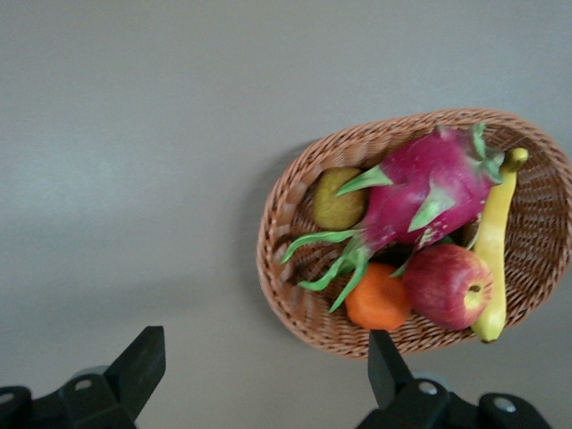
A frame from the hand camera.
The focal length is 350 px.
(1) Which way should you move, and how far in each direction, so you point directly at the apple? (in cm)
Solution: right by 14.1 / up by 0.0
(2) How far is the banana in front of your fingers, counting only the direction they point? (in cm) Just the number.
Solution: 20.6
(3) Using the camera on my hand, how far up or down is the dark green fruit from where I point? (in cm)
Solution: up by 5.1
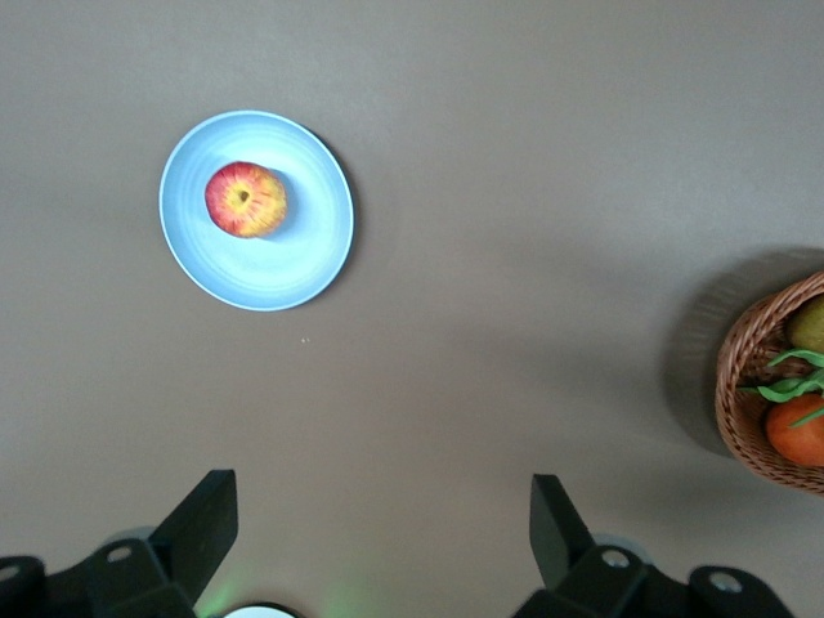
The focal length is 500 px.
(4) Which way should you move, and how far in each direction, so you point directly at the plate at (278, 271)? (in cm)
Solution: left by 13.6 / up by 7.6
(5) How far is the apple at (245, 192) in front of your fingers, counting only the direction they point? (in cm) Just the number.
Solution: 31.1
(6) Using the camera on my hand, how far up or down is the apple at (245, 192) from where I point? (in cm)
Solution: up by 14.9
